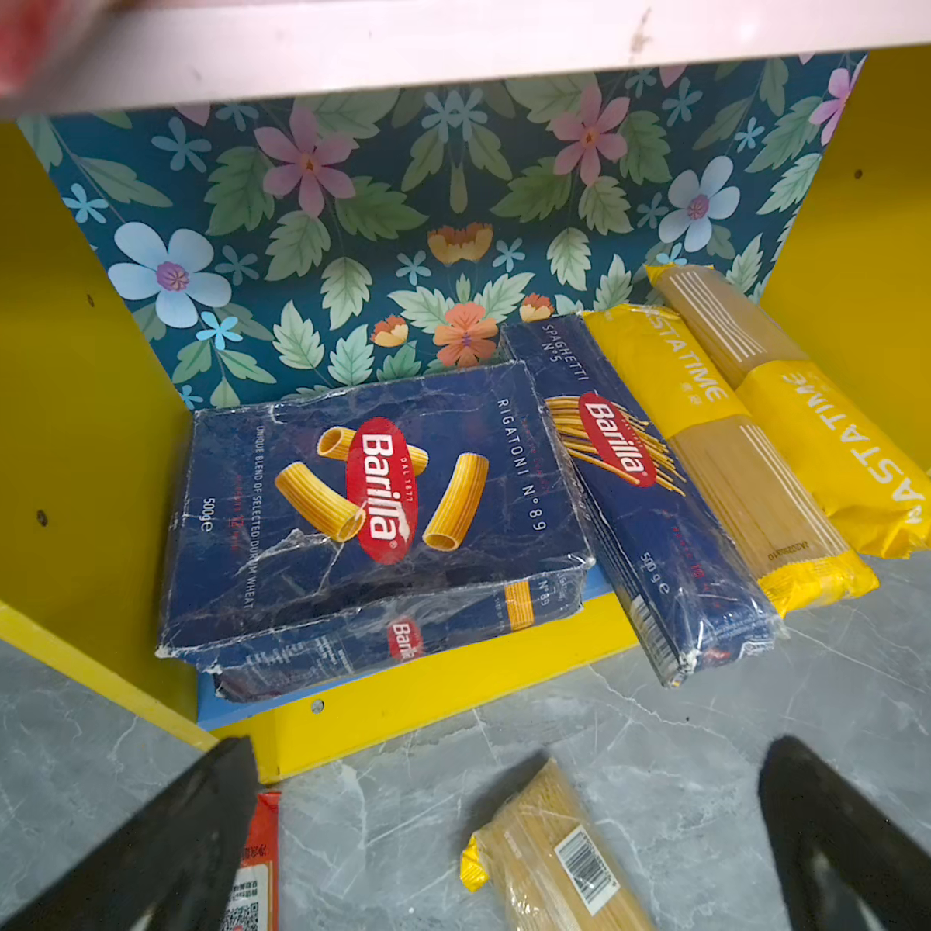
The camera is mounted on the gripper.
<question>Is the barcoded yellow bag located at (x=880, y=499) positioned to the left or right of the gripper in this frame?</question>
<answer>Right</answer>
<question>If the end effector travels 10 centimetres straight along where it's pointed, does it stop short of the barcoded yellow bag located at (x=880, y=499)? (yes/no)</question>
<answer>Yes</answer>
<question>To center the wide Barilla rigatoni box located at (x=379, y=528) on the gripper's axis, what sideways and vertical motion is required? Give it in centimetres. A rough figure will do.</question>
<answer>Left 6 centimetres, down 5 centimetres</answer>
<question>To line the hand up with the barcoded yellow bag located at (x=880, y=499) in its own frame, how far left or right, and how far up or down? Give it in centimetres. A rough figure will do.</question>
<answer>Right 22 centimetres, down 7 centimetres</answer>
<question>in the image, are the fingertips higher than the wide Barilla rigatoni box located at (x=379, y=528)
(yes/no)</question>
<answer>No</answer>
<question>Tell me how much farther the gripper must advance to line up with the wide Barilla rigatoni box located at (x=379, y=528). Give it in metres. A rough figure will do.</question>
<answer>0.16 metres</answer>
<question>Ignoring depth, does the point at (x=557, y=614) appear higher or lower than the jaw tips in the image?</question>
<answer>Higher</answer>
